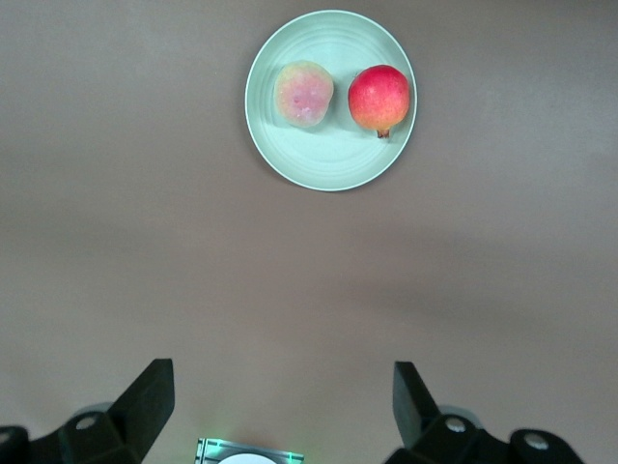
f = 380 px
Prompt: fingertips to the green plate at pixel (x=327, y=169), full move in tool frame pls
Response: 3.7 cm right, 10.7 cm up and 37.8 cm forward.

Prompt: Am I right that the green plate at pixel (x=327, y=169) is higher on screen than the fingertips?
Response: Yes.

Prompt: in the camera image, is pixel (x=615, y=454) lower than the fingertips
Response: Yes.

